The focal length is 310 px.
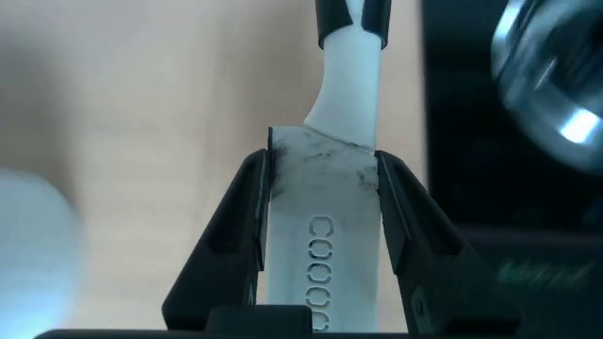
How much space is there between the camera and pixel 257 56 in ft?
0.96

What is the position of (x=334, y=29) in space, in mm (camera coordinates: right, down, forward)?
(15, -60, 133)

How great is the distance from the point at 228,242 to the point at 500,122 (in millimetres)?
273

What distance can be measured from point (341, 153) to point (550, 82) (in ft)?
0.83

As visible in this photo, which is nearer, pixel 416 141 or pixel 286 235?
pixel 286 235

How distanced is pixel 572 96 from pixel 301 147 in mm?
273

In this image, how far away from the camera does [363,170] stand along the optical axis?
130 millimetres

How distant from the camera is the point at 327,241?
0.418 ft

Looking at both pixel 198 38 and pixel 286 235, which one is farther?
pixel 198 38

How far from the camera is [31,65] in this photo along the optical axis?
0.985ft

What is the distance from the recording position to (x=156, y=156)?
0.895ft

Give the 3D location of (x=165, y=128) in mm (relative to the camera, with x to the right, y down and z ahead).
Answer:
(-122, -36, 279)

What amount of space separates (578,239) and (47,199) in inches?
17.68

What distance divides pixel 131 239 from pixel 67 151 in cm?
10.6

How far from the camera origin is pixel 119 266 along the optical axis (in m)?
0.25

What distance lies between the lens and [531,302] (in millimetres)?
237

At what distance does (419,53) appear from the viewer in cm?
28.4

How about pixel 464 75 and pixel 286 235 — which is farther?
pixel 464 75

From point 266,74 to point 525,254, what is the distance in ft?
0.89

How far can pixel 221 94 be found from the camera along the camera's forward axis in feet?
0.93

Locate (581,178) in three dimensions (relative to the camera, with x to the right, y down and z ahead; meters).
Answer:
(0.237, 0.009, 0.253)
